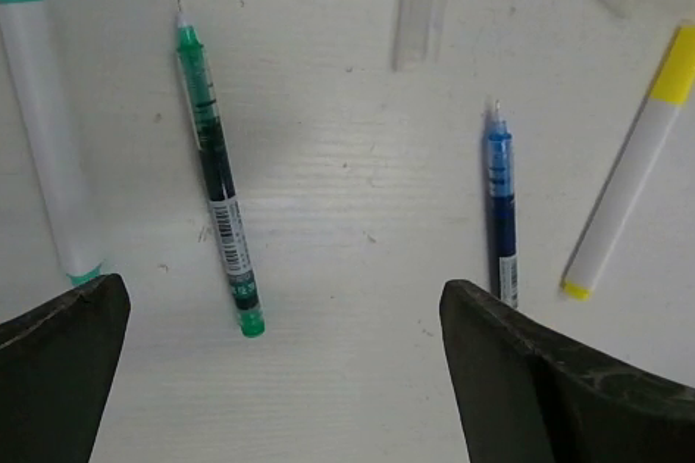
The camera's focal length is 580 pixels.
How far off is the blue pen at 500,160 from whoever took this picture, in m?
0.224 m.
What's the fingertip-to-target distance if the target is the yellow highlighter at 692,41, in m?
0.200 m.
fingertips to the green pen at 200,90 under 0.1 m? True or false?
True.
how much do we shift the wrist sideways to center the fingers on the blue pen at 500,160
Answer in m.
Right by 0.082 m.
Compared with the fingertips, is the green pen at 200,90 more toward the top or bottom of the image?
Top.
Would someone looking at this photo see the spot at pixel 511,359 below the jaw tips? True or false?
True.
